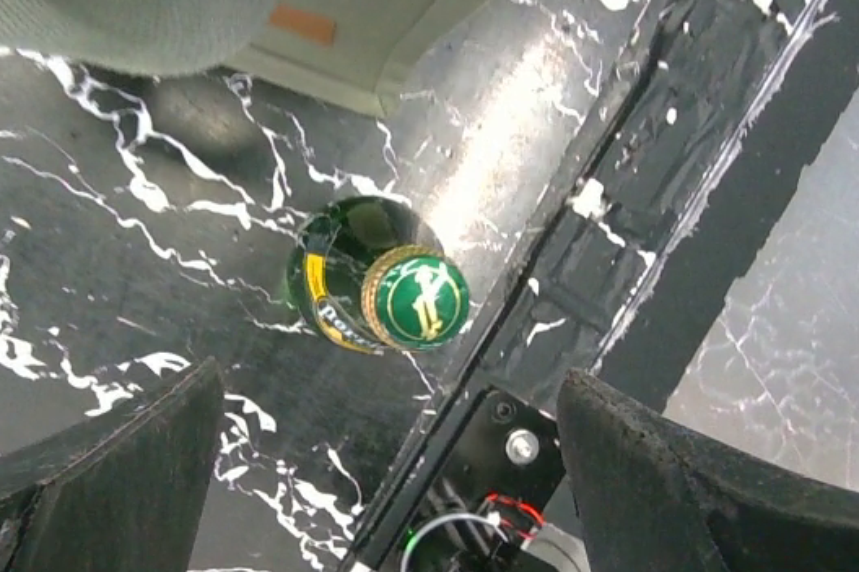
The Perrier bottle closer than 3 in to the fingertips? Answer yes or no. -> Yes
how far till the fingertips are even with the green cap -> 0.9 in
